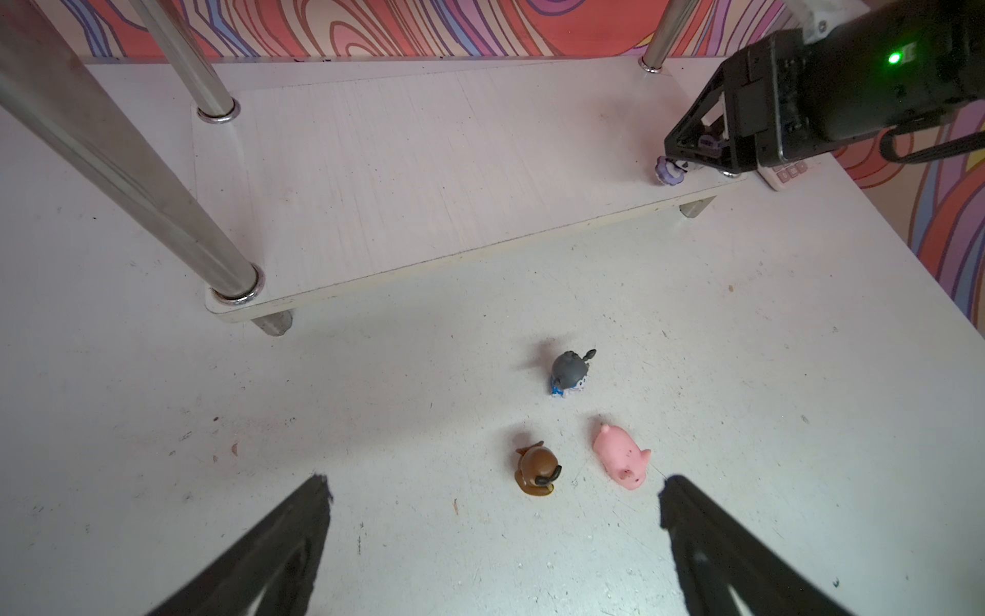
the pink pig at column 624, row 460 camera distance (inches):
10
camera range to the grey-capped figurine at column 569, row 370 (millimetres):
272
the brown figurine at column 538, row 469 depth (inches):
9
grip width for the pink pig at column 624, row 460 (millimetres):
31
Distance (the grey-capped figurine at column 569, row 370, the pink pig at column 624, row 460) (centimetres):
8
